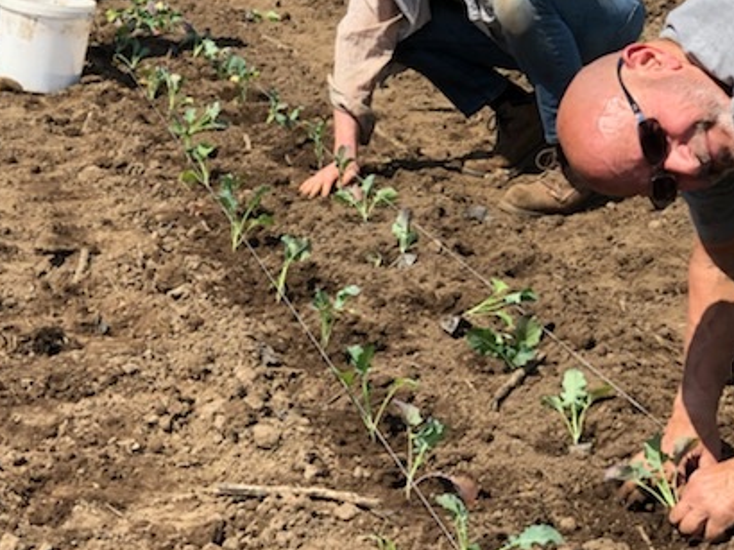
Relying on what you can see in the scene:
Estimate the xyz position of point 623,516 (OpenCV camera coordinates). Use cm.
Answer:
(55, 52, 340)

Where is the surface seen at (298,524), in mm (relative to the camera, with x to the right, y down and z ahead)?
(-152, 543, 3403)

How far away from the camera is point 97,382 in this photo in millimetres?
4096

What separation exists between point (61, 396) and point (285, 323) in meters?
0.71

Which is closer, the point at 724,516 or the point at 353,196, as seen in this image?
the point at 724,516

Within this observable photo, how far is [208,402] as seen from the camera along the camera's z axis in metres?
3.99

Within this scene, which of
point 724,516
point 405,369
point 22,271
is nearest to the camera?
point 724,516

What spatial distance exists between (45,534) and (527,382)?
4.35 feet

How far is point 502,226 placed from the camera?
5.22m

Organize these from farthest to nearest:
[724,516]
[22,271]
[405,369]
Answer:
[22,271] → [405,369] → [724,516]

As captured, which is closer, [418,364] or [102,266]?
[418,364]

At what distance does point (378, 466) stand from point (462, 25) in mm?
2343

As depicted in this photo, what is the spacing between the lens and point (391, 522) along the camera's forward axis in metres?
3.40

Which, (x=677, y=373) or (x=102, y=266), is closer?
(x=677, y=373)

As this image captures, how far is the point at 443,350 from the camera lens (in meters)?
4.22

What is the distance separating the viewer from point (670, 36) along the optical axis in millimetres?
2635

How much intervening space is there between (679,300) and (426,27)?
1483mm

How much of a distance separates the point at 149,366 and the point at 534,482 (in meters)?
1.18

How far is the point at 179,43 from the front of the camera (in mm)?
7608

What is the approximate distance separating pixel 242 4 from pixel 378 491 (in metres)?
5.69

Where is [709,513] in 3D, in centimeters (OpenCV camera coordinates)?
(68, 47, 315)

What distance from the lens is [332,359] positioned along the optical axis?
13.8 feet

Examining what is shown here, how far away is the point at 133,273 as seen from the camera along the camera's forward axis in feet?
15.7
